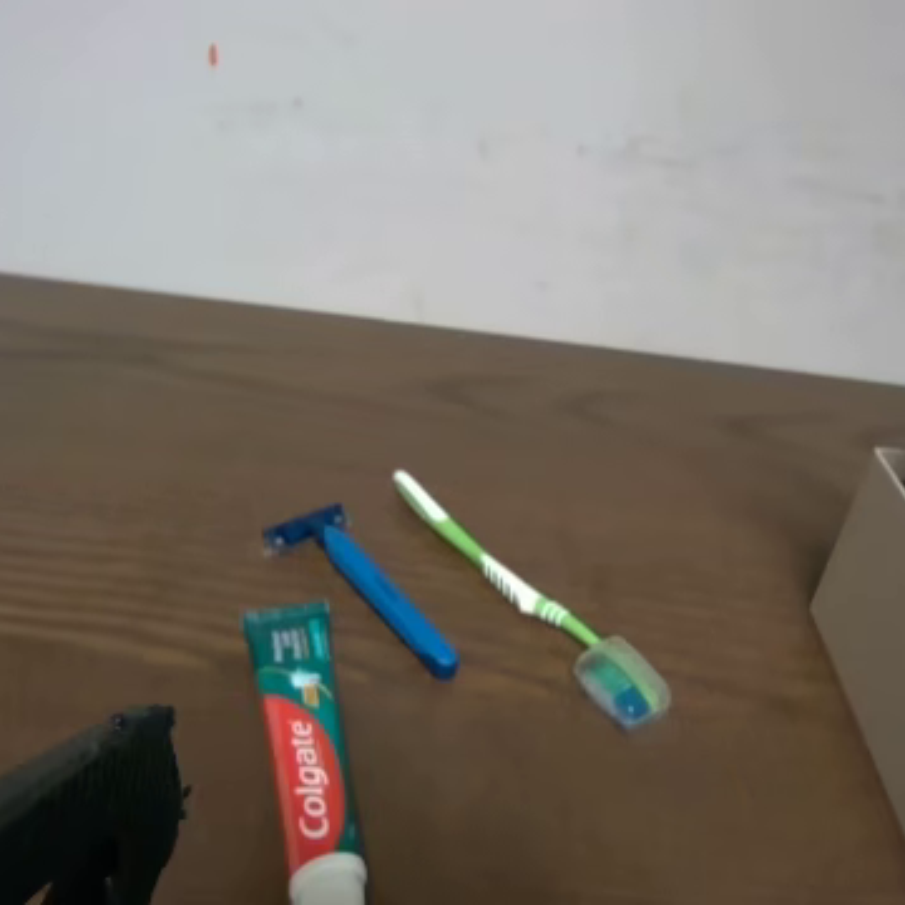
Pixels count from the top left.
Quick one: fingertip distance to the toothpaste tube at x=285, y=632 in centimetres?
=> Approx. 24.9 centimeters.
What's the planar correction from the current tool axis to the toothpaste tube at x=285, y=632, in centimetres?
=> Left 10.4 centimeters, down 13.0 centimeters.
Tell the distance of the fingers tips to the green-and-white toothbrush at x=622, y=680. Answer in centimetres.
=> Approx. 23.1 centimeters.
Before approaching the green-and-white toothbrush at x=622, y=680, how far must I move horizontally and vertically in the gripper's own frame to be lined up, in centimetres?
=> Right 2.7 centimeters, down 14.7 centimeters.
